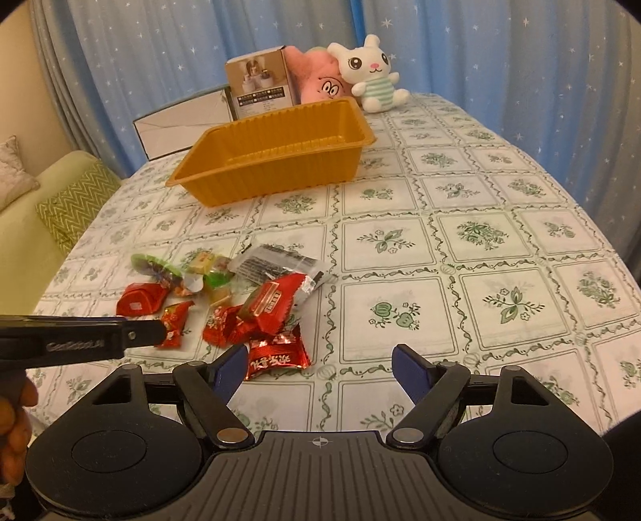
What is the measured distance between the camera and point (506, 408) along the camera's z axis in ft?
0.196

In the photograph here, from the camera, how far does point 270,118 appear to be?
46.2cm

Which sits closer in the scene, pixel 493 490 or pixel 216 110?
pixel 493 490

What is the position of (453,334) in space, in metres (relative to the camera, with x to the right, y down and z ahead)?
(0.096, 0.041, 0.200)

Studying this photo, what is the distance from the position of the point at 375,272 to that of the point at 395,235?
0.175 feet

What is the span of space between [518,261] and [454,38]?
769 millimetres

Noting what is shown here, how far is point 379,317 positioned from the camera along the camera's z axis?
224mm

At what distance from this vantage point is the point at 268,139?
1.589 feet

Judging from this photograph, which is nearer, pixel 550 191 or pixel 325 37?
pixel 550 191

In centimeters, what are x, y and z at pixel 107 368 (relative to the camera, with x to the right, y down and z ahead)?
(-20.9, 9.0, 22.8)

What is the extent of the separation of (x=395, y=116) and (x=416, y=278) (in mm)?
461

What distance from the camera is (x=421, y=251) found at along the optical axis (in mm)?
265

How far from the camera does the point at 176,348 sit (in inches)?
9.25

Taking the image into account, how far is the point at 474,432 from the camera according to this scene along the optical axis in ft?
0.176

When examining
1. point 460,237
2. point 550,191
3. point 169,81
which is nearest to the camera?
point 460,237

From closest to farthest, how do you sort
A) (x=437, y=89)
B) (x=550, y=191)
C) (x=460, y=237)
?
(x=460, y=237) < (x=550, y=191) < (x=437, y=89)

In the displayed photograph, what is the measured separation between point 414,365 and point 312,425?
101 mm

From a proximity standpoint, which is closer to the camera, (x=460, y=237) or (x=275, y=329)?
(x=275, y=329)

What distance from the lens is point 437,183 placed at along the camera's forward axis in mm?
342

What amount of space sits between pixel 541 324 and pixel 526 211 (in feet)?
0.521

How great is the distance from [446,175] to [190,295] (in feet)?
1.114

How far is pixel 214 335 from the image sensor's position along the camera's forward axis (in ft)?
0.744

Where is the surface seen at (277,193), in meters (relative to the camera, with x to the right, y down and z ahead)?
(-0.058, -0.113, 0.388)
